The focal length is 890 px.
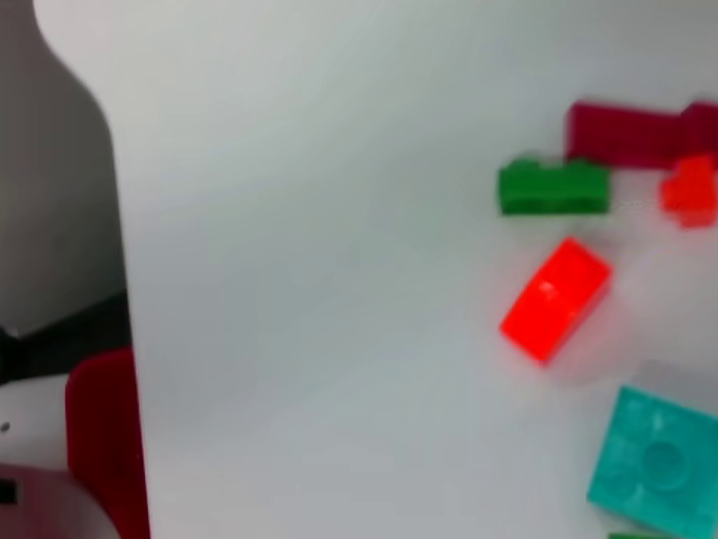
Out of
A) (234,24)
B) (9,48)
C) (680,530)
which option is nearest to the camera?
(680,530)

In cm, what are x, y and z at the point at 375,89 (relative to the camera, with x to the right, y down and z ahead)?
(0.5, -5.7, 28.3)

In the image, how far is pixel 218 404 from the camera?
0.868ft

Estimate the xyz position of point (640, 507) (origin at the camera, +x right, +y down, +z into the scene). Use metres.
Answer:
(0.070, 0.060, 0.224)

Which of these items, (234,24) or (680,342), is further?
(234,24)

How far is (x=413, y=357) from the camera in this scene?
0.26 meters

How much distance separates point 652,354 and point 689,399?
0.01 meters

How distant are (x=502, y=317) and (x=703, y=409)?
58 millimetres

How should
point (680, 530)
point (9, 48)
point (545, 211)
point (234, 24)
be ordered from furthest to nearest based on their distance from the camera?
point (9, 48) > point (234, 24) > point (545, 211) > point (680, 530)

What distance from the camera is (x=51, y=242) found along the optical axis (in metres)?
0.93

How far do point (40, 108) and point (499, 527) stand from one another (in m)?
0.61

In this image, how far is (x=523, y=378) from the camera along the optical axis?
9.71 inches

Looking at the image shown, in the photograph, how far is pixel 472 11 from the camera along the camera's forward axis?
28.3 cm

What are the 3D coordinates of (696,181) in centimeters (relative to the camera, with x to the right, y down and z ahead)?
(9.2, -2.4, 24.0)

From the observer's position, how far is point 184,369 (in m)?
0.27

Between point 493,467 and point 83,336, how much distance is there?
94.1 centimetres

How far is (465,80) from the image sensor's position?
27.7cm

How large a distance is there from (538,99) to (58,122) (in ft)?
1.90

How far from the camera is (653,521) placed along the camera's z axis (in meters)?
0.22

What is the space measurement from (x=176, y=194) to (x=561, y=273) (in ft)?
0.41

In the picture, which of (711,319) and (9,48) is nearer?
(711,319)

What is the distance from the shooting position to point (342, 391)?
0.26 metres

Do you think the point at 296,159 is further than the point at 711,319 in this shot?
Yes
